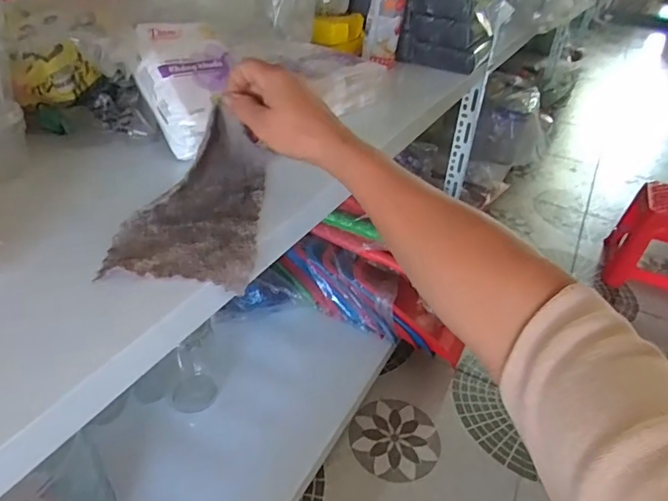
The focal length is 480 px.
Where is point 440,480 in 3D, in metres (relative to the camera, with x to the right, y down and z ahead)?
(0.206, 0.446, 0.945)

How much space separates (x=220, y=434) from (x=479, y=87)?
888 mm

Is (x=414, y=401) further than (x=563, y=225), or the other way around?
(x=563, y=225)

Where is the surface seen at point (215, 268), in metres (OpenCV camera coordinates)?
(-0.097, 0.015, 0.398)

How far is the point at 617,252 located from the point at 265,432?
121.8 centimetres

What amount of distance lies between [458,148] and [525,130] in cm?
94.8

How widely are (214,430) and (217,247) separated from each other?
2.123 feet

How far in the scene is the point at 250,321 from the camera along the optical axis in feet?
3.752

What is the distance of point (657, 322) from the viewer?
1.347 meters

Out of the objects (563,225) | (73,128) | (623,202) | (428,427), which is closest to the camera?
(73,128)

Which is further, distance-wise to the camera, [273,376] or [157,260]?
[273,376]

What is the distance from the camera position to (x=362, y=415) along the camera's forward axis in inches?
40.67

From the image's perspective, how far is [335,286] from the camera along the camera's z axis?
43.38 inches

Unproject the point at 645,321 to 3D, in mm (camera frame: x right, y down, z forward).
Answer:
(877, 201, 1365)

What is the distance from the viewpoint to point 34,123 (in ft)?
1.795

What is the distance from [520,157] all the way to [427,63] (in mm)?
1177

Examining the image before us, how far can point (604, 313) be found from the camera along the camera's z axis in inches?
10.76

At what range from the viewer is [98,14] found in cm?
56.6

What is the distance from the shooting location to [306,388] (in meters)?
1.045

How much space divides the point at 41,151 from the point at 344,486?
762mm

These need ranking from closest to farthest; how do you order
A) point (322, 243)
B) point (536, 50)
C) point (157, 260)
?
point (157, 260) → point (322, 243) → point (536, 50)

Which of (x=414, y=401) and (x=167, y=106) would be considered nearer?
(x=167, y=106)

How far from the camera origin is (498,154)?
6.160 feet
